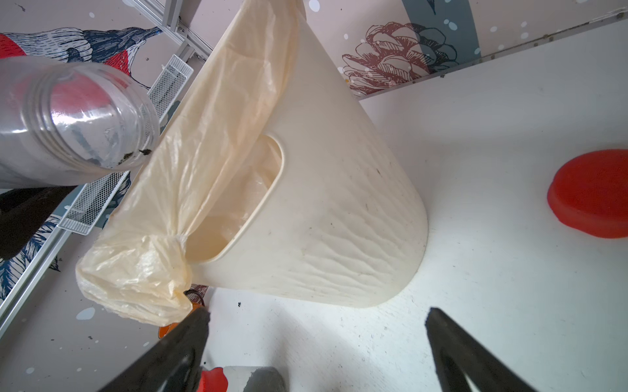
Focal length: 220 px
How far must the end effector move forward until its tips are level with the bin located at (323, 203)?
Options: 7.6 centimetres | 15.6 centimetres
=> 7.6 centimetres
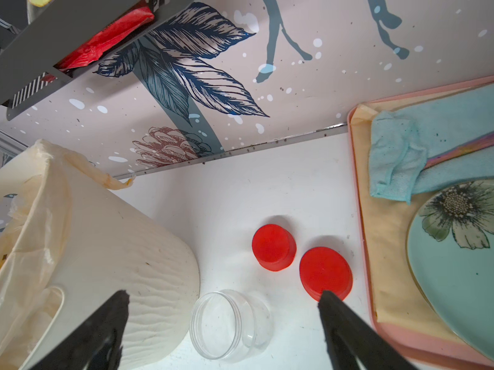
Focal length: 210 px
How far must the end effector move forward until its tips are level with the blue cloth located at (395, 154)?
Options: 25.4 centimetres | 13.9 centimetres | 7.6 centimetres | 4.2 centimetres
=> 25.4 centimetres
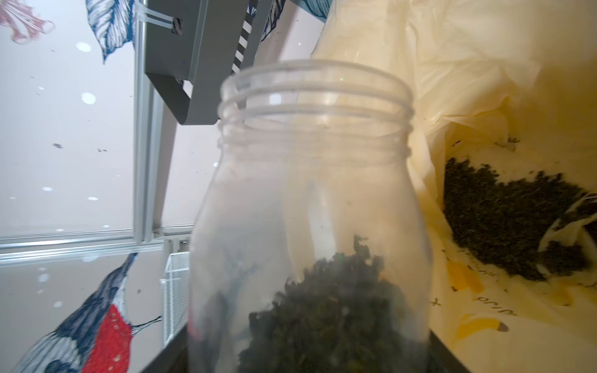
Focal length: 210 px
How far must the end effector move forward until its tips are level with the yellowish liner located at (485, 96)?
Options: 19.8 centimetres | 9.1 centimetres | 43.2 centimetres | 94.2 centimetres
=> 19.8 centimetres
